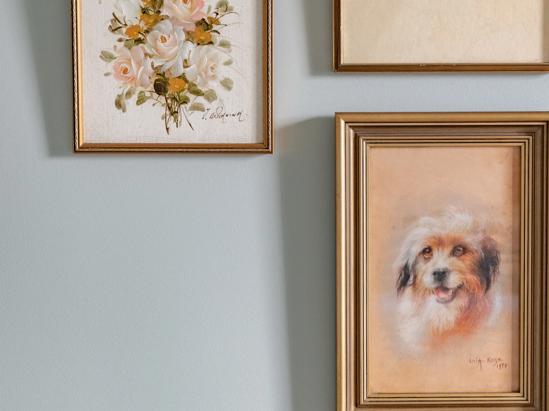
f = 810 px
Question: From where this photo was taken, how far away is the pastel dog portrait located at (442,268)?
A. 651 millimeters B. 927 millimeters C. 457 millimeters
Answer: B

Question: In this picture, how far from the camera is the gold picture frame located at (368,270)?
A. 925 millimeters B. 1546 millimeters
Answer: A

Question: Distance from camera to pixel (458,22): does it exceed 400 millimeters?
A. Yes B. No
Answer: A

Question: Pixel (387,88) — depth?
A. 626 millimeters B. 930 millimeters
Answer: B

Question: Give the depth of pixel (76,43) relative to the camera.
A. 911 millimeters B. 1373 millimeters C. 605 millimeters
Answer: A

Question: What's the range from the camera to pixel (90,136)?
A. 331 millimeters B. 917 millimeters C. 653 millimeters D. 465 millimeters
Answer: B

